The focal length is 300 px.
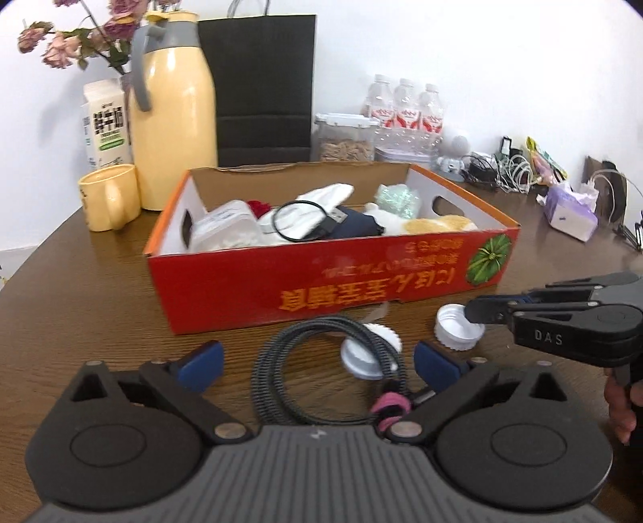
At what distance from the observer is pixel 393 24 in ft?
1.636

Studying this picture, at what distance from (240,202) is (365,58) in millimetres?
515

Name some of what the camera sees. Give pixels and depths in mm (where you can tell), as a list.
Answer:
- braided cable coil (322, 370)
- tabletop (80, 290): 241 mm
- red cardboard box (330, 282): 214 mm

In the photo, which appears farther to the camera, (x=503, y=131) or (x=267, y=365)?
(x=503, y=131)

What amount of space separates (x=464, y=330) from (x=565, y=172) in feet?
3.113

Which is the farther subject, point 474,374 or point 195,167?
point 195,167

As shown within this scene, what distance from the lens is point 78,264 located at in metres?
0.279

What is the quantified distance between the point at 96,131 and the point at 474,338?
1.968 ft

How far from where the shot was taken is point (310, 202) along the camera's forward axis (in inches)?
10.30

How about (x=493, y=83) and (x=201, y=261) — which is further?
(x=493, y=83)

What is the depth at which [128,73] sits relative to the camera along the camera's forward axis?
0.378m

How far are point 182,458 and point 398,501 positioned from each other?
4.1 cm

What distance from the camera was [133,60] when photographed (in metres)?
0.253

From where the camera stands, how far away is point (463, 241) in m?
0.230

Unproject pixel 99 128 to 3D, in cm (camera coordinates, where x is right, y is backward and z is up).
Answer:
(-37.9, -37.0, 24.0)

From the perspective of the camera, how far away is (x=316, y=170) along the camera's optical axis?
15.40 inches

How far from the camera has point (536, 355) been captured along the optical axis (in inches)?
7.88

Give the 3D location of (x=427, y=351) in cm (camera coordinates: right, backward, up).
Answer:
(4.8, -12.4, -3.7)
